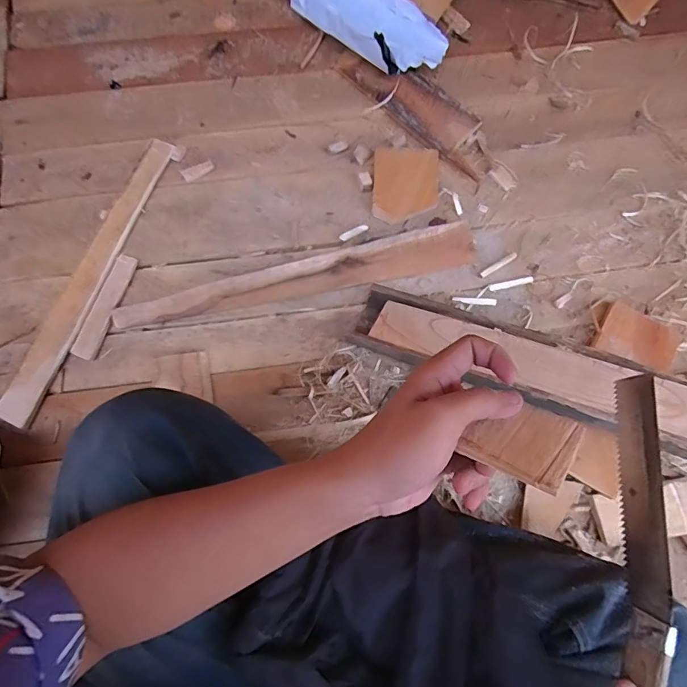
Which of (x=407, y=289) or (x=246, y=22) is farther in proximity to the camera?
(x=246, y=22)

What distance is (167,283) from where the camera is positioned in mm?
639

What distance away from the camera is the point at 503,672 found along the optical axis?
0.341 metres

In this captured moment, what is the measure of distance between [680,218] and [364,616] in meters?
0.674

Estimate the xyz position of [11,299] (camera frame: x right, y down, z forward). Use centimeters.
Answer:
(-46.2, -6.1, 62.8)

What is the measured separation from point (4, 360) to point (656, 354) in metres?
0.870

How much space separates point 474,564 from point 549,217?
0.494 meters

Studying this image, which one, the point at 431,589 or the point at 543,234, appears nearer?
the point at 431,589

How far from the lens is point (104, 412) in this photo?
36.9cm

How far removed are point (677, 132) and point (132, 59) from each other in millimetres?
855

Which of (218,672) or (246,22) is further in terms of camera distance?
(246,22)

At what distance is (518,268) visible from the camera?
0.637m

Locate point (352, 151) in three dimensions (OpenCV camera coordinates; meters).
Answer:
(0.013, -0.291, 0.684)

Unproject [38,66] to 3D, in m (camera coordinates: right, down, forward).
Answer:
(-0.480, -0.436, 0.711)

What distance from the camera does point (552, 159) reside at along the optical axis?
0.681m

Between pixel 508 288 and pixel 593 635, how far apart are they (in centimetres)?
41.1

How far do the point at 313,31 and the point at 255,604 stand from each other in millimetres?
807

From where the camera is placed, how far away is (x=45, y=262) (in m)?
0.634

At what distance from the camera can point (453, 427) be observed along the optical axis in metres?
0.245

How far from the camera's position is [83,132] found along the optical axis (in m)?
0.682

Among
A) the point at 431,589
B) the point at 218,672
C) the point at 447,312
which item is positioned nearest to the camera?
the point at 218,672

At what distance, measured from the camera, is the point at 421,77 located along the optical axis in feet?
2.280

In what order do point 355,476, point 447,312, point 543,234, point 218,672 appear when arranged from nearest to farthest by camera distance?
point 355,476, point 218,672, point 447,312, point 543,234
